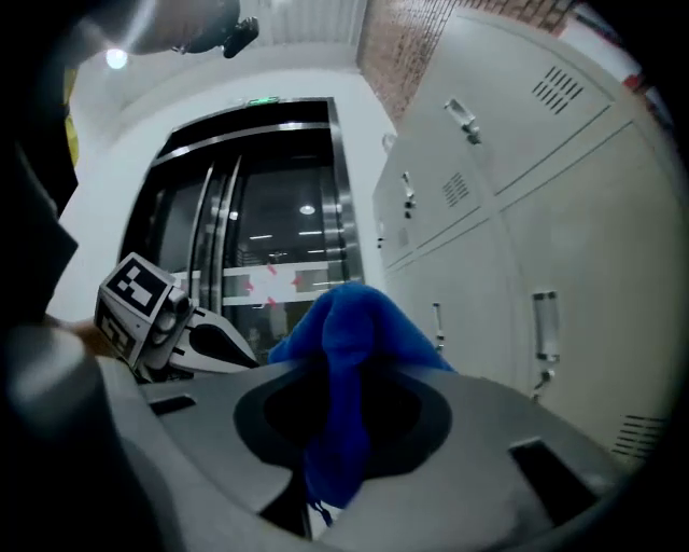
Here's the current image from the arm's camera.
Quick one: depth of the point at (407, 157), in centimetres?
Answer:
45.1cm
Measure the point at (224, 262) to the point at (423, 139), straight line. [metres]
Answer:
1.211m
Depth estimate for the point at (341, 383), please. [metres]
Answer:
0.079m
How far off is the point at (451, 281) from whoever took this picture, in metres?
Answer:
0.344m
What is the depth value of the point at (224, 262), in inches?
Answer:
36.7in
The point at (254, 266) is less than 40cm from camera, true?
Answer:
Nope
